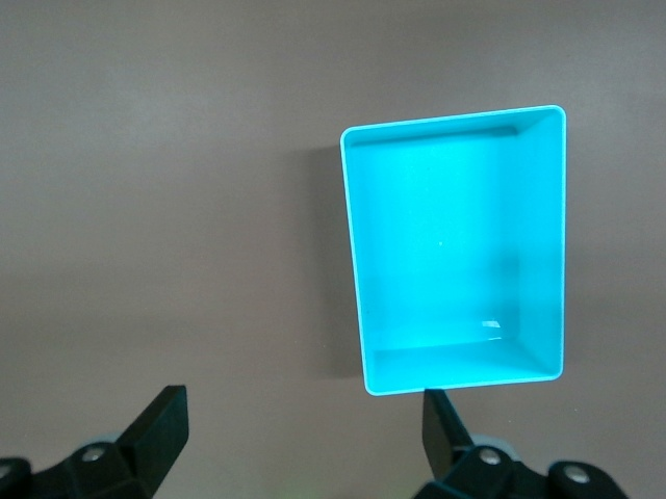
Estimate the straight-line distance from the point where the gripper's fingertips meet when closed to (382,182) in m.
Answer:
0.413

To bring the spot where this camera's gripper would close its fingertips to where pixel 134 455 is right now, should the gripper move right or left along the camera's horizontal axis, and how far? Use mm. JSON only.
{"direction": "left", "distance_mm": 46}

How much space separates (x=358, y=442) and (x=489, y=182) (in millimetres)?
432

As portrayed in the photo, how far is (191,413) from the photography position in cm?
61.8

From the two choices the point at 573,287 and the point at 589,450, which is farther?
the point at 589,450

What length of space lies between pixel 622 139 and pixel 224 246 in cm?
55.2

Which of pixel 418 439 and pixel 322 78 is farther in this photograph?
pixel 418 439

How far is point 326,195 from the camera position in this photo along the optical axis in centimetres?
54.7

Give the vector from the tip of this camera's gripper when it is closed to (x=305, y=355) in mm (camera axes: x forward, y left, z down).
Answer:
(430, 34, 94)

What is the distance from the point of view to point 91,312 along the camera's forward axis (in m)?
0.589

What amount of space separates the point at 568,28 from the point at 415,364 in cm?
47.4

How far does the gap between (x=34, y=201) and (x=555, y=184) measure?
678mm

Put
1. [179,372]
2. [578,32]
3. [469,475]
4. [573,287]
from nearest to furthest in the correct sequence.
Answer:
1. [469,475]
2. [578,32]
3. [573,287]
4. [179,372]

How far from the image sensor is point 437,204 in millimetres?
545

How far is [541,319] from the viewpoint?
0.506 m

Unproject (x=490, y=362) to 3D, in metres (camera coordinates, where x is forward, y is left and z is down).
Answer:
(0.523, -0.202, 0.145)

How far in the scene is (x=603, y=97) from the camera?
1.684 feet

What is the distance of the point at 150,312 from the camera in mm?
587

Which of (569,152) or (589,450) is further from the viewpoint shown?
(589,450)

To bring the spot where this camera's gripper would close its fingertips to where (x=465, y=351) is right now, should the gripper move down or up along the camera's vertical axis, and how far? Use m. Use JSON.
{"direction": "down", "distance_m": 0.081}

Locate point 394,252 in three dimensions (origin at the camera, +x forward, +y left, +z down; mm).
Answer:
(559, -82, 1)

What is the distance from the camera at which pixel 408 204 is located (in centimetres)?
54.5

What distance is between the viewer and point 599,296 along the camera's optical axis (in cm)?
56.6

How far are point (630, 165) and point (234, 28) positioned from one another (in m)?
0.547

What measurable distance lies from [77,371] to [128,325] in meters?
0.116

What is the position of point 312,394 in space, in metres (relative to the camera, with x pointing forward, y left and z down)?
(0.606, 0.034, 0.217)

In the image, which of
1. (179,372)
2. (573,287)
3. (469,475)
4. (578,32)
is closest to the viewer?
(469,475)
